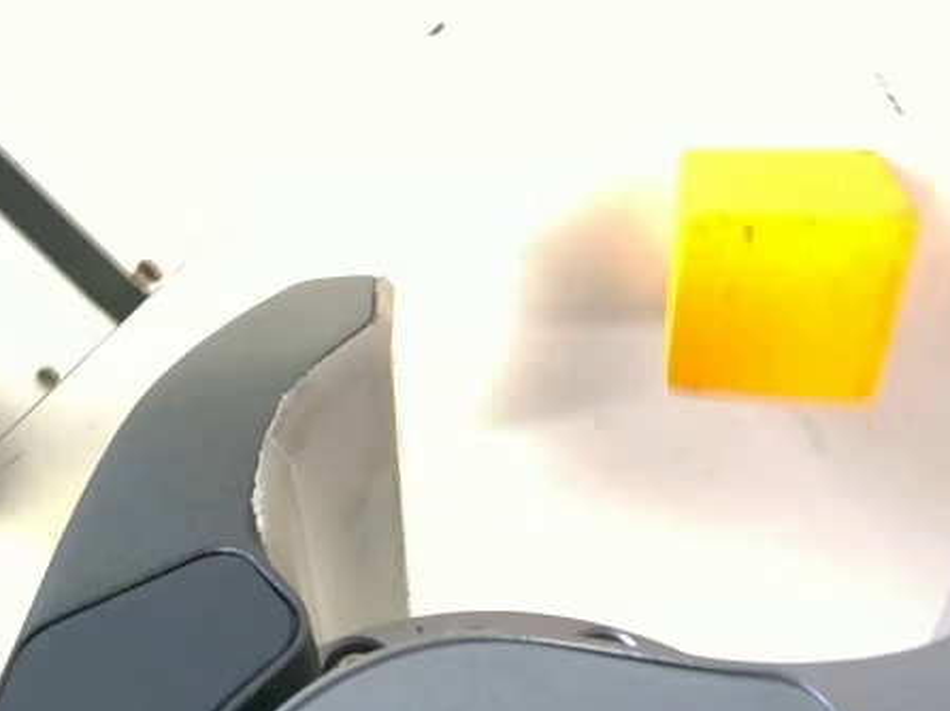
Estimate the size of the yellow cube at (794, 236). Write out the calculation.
Actual size ≈ 5.3 cm
Edges: (784, 396), (800, 149)
Apparent size = sqrt((800 - 784)^2 + (396 - 149)^2) = 248 px
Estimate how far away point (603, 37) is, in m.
0.18
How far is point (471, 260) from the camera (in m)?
0.22
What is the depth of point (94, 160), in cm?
23.2
